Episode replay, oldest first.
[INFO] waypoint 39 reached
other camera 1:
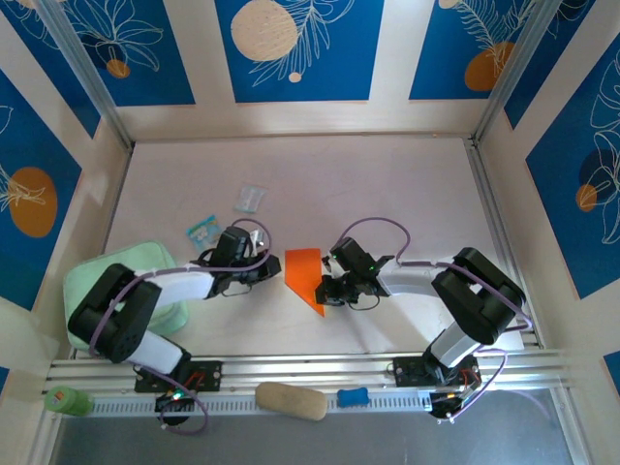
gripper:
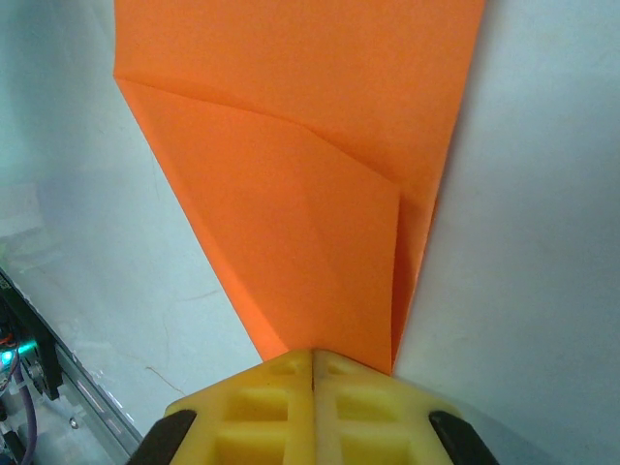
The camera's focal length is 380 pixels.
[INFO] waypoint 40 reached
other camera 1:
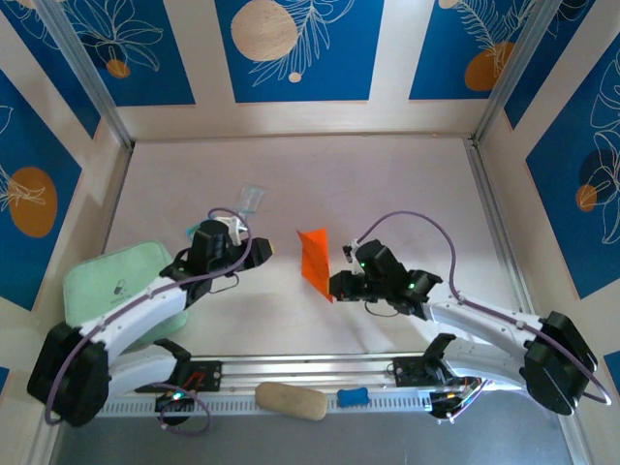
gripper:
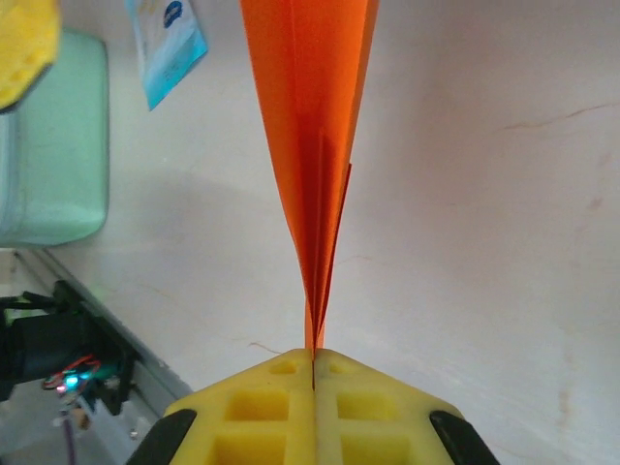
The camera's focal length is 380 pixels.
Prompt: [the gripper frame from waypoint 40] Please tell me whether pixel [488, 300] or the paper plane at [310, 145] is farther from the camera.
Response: pixel [488, 300]

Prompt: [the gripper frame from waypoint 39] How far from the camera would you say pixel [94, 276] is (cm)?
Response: approximately 18.0 centimeters

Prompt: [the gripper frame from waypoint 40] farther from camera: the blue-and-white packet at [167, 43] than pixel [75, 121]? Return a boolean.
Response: false

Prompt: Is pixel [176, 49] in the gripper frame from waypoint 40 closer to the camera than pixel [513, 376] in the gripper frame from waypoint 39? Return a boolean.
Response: false

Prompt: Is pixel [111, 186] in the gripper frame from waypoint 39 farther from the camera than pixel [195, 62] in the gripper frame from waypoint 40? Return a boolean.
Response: false

